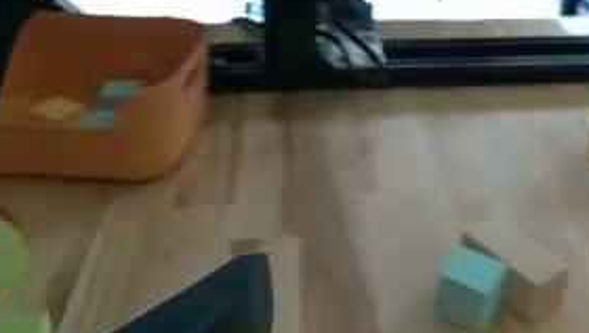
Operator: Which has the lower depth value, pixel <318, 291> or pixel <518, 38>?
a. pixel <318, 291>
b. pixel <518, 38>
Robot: a. pixel <318, 291>
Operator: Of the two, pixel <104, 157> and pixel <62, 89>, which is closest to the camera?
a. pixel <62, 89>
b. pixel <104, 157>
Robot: b. pixel <104, 157>
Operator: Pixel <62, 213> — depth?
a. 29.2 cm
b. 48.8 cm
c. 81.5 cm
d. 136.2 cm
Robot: b. 48.8 cm
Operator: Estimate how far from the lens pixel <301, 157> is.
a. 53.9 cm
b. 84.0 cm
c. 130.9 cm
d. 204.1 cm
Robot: a. 53.9 cm
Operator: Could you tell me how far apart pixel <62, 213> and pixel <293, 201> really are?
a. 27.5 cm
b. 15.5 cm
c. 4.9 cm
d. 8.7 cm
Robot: b. 15.5 cm
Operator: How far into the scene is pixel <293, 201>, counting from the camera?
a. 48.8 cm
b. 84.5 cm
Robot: a. 48.8 cm
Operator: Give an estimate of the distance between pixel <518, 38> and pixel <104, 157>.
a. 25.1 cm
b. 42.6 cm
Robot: b. 42.6 cm
